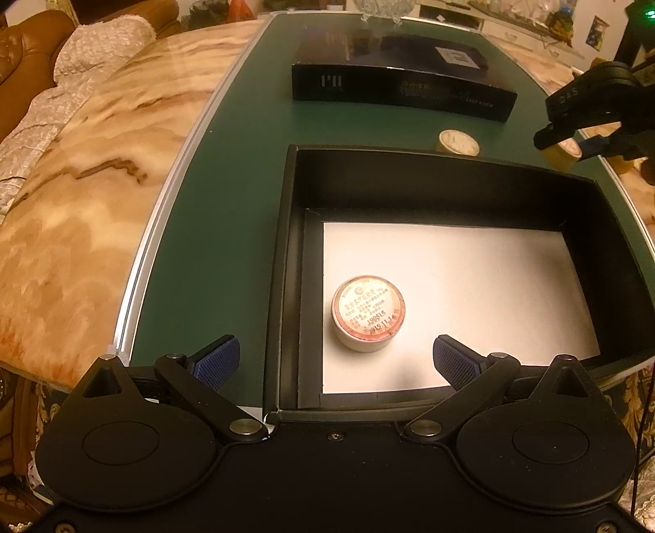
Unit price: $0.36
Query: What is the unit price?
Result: The unit price is $0.36.
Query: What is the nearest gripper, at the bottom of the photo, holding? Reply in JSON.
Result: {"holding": null}
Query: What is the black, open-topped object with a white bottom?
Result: An open box
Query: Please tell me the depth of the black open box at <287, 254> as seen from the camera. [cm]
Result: 14.2 cm.
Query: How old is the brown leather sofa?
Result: I can't tell its age from the photo.
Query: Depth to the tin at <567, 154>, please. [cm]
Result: 20.0 cm.
